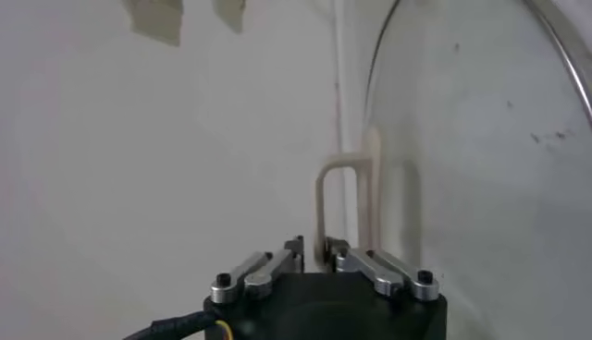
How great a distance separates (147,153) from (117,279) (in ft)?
0.905

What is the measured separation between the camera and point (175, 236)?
60.9 cm

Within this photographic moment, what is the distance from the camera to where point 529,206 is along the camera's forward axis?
0.116 meters

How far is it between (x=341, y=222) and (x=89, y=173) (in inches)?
19.63

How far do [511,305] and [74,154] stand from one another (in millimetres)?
685

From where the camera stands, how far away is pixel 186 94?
555 mm

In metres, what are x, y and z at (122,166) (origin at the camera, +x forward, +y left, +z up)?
(0.579, 0.331, 0.016)

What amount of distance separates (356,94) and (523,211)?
0.305 m

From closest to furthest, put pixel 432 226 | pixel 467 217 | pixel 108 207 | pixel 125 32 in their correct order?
pixel 467 217 → pixel 432 226 → pixel 125 32 → pixel 108 207

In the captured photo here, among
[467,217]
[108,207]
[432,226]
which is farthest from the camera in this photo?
[108,207]

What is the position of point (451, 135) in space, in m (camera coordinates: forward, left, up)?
(0.167, -0.086, 0.022)

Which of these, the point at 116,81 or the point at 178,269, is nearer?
the point at 116,81

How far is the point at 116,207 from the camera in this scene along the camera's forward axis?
1.952 feet

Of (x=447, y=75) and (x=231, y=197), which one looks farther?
(x=231, y=197)

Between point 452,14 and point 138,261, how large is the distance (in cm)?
66.6

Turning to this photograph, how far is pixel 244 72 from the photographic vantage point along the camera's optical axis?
0.549 m

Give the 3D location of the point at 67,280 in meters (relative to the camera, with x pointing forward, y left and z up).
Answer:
(0.623, 0.471, -0.217)

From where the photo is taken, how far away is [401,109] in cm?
23.8

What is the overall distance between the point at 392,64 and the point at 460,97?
4.11 inches

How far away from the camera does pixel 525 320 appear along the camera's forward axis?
0.408ft

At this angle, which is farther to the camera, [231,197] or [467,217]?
[231,197]

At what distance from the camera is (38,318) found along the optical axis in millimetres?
635

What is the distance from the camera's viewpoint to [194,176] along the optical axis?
585 millimetres
